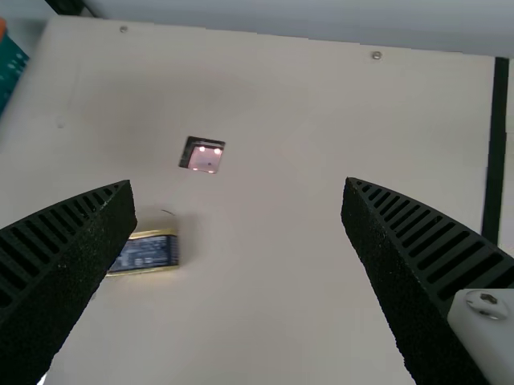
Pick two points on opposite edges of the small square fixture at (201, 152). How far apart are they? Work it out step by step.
Physical span ≈ 5.1 cm
Edge pixels: (197, 170), (206, 139)
Span in the image = sqrt((206 - 197)^2 + (170 - 139)^2) = 32 px
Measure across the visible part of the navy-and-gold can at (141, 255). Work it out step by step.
Physical span ≈ 5.0 cm
Edge pixels: (139, 231), (143, 272)
Span in the image = sqrt((143 - 139)^2 + (272 - 231)^2) = 41 px
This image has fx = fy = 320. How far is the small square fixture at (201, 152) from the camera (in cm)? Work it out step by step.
Distance from the camera = focal length * physical span / span in the image = 320 * 5.1 / 32 = 51.0 cm
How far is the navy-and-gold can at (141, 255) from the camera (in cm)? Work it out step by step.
Distance from the camera = focal length * physical span / span in the image = 320 * 5.0 / 41 = 39.0 cm
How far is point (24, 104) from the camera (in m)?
0.554
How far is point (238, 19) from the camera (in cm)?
55.7
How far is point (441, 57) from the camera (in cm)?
45.5
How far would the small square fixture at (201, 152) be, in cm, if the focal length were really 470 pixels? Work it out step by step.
Distance from the camera = focal length * physical span / span in the image = 470 * 5.1 / 32 = 74.9 cm
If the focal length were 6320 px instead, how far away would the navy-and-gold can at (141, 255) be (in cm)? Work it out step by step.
Distance from the camera = focal length * physical span / span in the image = 6320 * 5.0 / 41 = 770.7 cm
